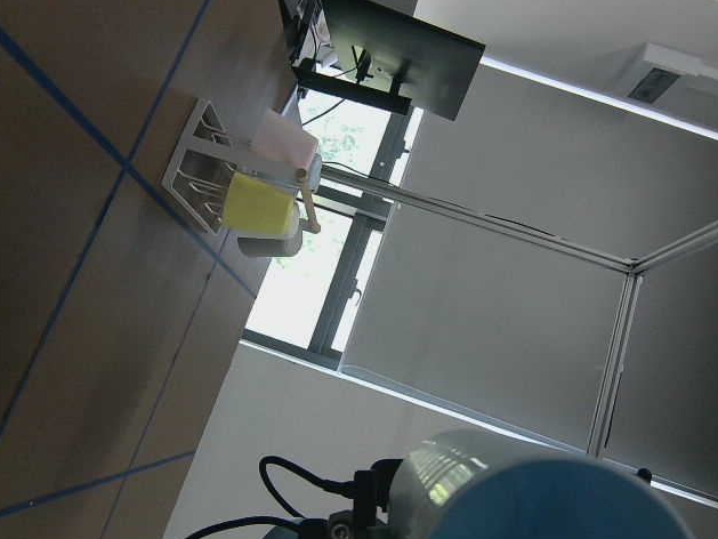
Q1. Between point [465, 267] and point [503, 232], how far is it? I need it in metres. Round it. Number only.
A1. 1.2

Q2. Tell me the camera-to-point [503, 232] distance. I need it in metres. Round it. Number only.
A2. 1.4

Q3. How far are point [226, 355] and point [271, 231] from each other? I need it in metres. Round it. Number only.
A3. 0.6

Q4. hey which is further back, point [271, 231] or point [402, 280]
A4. point [402, 280]

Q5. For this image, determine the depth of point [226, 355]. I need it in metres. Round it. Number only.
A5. 1.3

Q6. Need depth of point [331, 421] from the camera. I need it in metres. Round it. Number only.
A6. 2.3

